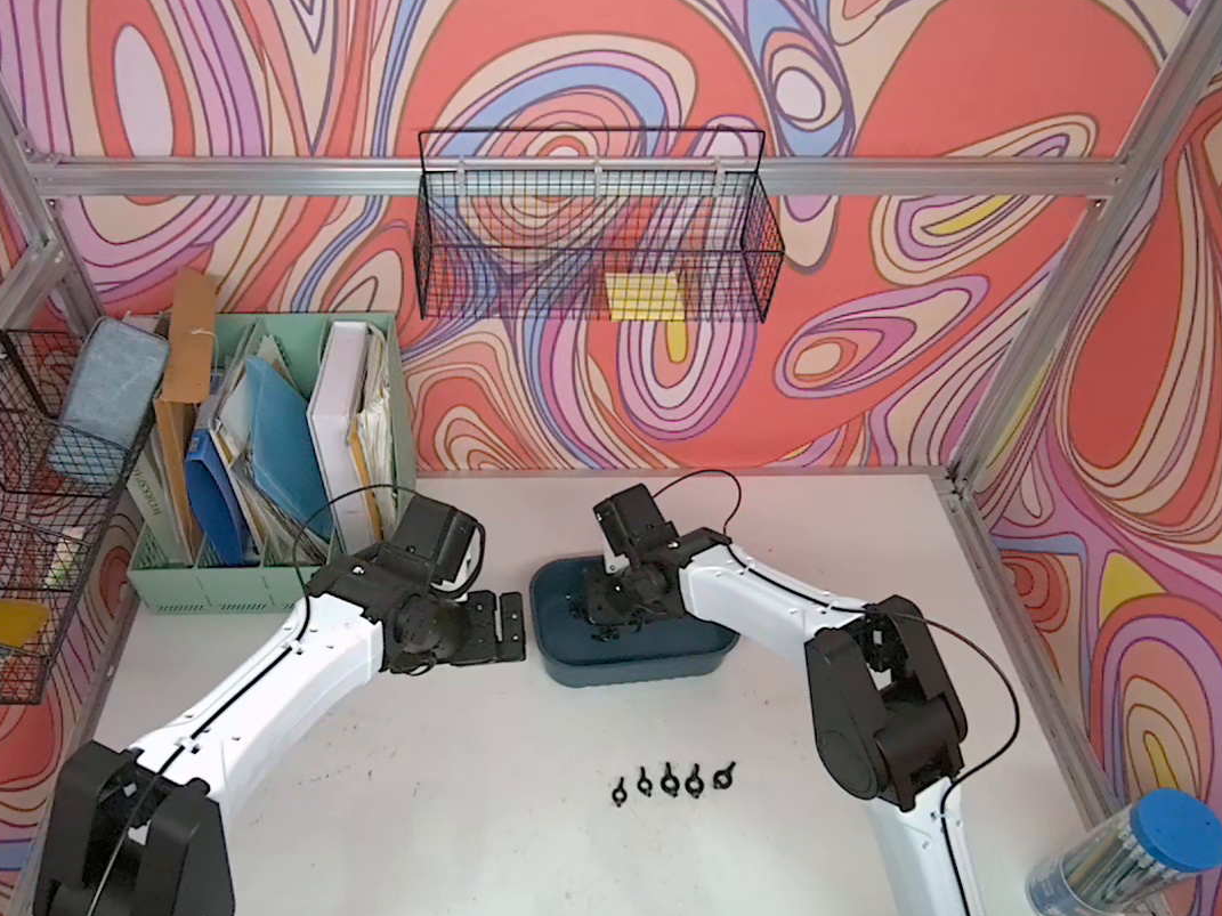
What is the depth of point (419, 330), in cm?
108.9
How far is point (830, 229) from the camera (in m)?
0.991
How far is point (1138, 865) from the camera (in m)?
0.705
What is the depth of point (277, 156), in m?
0.914
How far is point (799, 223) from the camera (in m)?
0.983
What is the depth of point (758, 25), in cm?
82.7
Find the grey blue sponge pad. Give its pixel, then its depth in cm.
(124, 365), 82.2 cm
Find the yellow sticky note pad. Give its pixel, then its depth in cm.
(636, 306), 84.5 cm
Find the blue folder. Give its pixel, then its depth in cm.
(286, 469), 97.0 cm
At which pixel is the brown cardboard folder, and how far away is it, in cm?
(189, 350), 89.9 cm
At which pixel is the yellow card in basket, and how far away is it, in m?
(7, 623), 0.688 m
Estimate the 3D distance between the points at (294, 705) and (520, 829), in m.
0.447
